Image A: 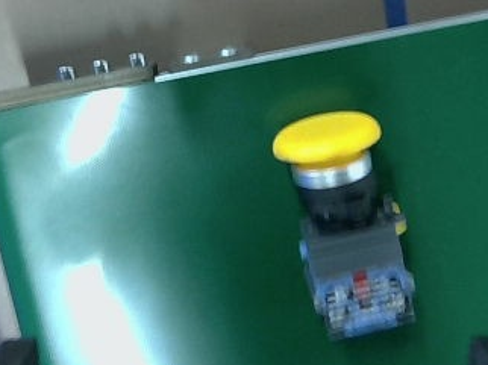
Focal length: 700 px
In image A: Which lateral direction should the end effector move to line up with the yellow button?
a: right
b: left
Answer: a: right
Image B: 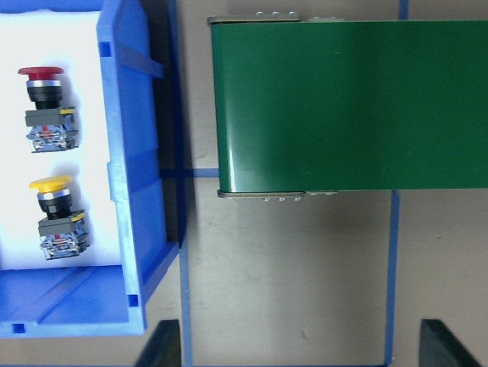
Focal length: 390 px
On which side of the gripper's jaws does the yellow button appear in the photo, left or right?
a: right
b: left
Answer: b: left
